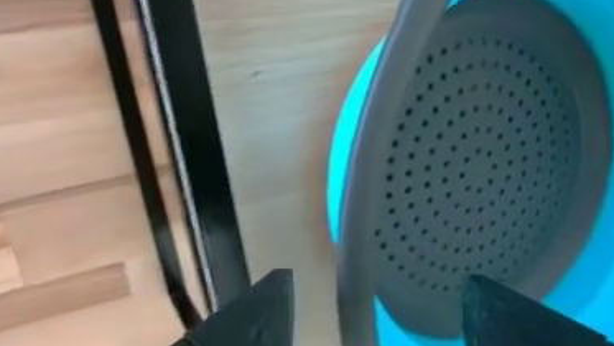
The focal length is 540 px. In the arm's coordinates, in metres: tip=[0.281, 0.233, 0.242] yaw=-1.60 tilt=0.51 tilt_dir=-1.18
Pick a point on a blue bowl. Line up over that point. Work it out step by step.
Blue bowl: pixel (590, 182)
Where the gripper would land: (368, 287)
Error right in the picture ≈ 0.154 m
Error up in the picture ≈ 0.008 m
Picture right, in the arm's axes = (cos(yaw), sin(yaw)) = (cos(-1.60), sin(-1.60)) = (-0.029, -1.000)
Picture up, in the arm's axes = (-sin(yaw), cos(yaw)) = (1.000, -0.029)
Move = error right × picture right + error up × picture up = 0.154 × (-0.029, -1.000) + 0.008 × (1.000, -0.029) = (0.004, -0.154) m
Target = tip + move = (0.281, 0.233) + (0.004, -0.154) = (0.285, 0.079) m
Length of the move = √(0.004² + (-0.154)²) = 0.154 m
Already lined up (within 0.02 m)? 0.154 ≥ 0.02, so no
